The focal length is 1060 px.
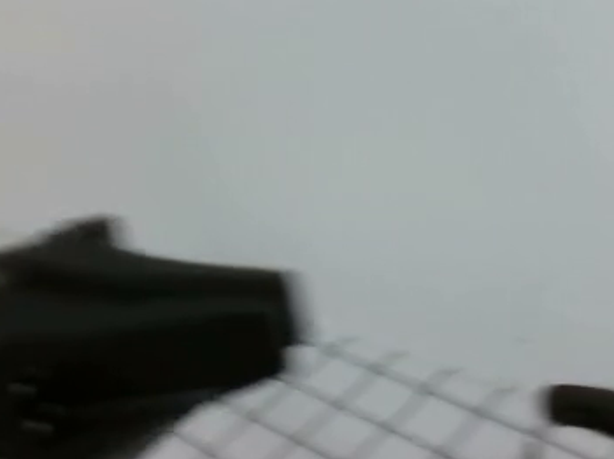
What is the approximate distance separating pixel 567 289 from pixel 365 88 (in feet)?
0.546

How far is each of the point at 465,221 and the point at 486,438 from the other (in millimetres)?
136

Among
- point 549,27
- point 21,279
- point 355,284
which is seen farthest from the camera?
point 355,284

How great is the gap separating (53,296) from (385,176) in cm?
42.7

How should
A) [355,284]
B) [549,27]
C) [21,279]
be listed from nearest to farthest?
1. [21,279]
2. [549,27]
3. [355,284]

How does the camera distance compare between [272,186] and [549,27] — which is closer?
[549,27]

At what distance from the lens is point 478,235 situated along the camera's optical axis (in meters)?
0.633

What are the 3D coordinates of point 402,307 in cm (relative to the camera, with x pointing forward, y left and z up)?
(71.9, -6.5, -5.3)

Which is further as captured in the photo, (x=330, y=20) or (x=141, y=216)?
(x=141, y=216)

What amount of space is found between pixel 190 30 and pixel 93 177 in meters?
0.223

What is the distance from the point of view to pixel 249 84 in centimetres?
69.9

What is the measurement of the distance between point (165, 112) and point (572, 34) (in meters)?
0.351

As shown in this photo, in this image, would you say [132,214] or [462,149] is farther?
[132,214]

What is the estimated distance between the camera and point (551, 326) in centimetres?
63.4

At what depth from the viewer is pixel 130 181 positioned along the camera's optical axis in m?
0.858

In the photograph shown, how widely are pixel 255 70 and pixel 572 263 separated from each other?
9.38 inches

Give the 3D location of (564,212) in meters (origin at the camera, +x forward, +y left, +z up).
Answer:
(0.579, -0.141, 0.009)

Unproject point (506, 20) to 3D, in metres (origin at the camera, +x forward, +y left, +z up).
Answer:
(0.535, -0.100, 0.106)

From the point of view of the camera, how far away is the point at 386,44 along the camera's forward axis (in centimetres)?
59.8

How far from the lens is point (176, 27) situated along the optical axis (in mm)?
720

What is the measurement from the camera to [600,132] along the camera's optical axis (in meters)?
0.533

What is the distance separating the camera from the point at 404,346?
0.742 metres

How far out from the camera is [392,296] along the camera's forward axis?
0.719 m
